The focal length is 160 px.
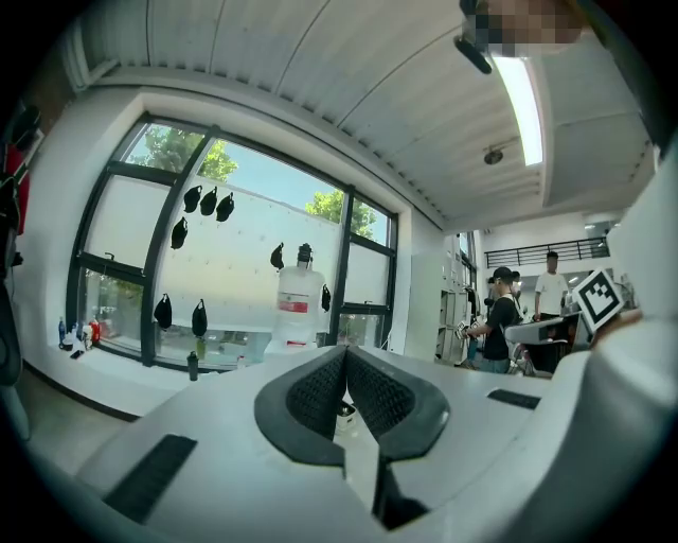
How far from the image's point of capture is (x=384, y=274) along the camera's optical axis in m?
2.208

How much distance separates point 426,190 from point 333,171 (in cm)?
148.5

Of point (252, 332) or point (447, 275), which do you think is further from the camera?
point (447, 275)

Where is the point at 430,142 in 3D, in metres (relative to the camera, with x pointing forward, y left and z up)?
(1.367, -0.974, 1.407)

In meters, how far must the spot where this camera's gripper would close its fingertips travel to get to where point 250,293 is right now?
1.418

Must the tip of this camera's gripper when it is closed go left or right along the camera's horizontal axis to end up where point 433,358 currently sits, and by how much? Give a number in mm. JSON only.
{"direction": "right", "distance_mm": 1034}

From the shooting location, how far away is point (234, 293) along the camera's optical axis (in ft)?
3.905

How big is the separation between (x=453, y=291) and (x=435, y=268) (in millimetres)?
399

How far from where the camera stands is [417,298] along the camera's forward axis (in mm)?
1904

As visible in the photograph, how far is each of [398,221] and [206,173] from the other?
2.520 metres

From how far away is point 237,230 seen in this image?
1.232 meters

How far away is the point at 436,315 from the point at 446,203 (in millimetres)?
1932

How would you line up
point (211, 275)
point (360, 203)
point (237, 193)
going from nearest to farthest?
point (211, 275) < point (237, 193) < point (360, 203)

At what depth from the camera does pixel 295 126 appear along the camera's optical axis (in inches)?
48.47

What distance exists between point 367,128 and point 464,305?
2322mm

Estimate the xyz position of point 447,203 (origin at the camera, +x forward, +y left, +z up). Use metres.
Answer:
(2.344, -1.794, 1.135)

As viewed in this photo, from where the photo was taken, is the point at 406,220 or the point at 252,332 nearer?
the point at 252,332

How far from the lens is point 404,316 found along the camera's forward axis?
6.517 ft

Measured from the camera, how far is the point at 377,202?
2228mm

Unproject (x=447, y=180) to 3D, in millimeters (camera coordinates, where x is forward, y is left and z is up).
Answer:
(1861, -1484, 1255)

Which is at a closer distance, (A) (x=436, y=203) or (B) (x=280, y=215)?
(B) (x=280, y=215)

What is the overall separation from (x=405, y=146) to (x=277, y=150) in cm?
143.9

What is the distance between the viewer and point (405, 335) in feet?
6.227

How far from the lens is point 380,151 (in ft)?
5.408

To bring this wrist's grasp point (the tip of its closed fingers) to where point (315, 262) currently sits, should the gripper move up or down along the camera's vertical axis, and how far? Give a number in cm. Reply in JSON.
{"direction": "up", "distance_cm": 12.4}

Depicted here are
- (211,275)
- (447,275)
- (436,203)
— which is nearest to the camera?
(211,275)

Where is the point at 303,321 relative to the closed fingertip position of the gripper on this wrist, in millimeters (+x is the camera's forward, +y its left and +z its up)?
(743, 227, -240)
